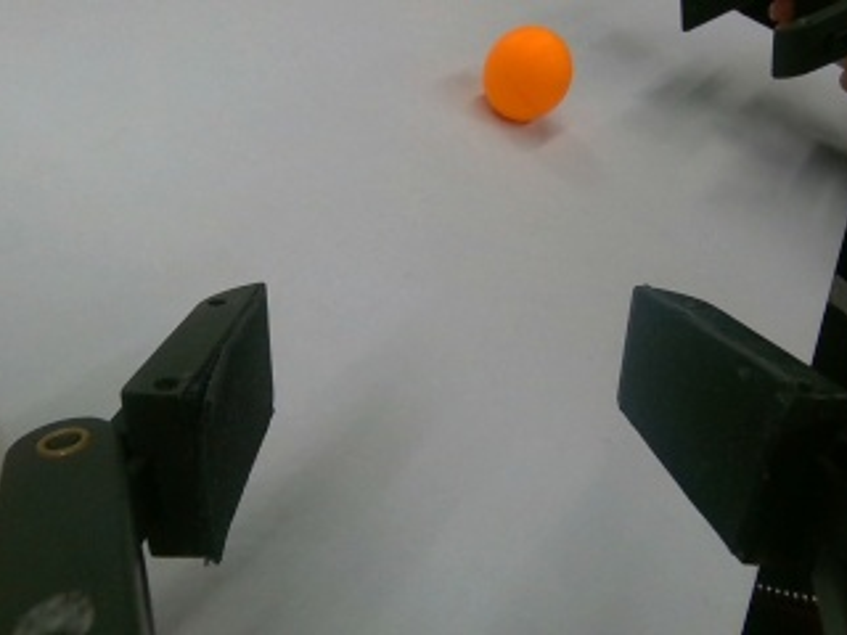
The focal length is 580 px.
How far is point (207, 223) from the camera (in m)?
0.183
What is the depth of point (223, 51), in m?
0.245
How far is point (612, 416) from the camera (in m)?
0.179
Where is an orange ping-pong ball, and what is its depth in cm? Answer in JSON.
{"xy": [528, 72], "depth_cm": 24.7}
